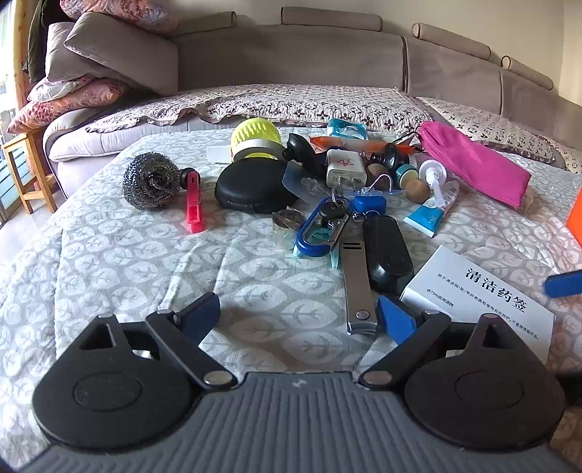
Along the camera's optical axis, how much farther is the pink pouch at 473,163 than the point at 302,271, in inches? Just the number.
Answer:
3
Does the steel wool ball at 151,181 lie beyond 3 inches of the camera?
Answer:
Yes.
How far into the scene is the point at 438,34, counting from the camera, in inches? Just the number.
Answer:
42
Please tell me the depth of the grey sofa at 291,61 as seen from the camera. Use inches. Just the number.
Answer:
46
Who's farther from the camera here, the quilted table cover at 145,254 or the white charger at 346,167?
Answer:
white charger
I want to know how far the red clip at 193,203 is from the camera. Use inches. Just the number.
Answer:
8
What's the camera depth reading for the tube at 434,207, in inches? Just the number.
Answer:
8
